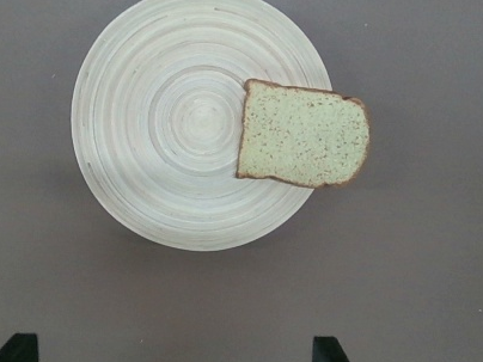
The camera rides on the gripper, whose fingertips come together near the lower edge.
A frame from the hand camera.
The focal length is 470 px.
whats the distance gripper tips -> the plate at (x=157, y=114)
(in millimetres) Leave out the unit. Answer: 408
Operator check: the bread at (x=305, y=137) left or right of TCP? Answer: right
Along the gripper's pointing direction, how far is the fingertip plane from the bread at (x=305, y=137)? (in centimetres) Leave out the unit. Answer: 35.9
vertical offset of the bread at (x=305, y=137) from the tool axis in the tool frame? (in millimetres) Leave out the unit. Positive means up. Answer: 67
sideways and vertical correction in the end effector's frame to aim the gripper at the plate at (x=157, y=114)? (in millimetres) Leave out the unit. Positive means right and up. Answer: (-49, 94)
